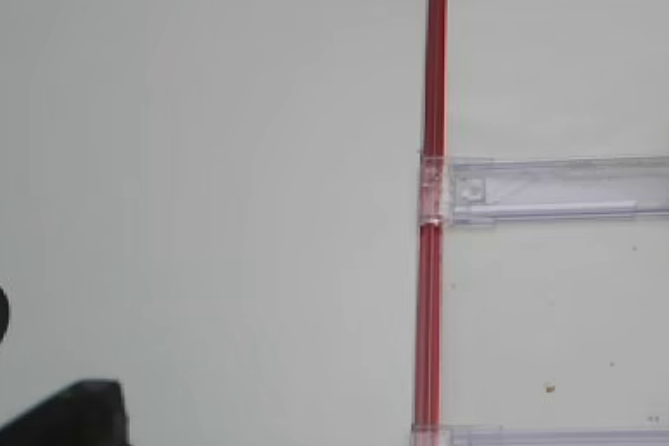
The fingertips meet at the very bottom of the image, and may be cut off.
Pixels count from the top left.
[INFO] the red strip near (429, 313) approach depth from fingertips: 23 cm
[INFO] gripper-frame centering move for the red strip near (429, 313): left: 1 cm, down: 10 cm
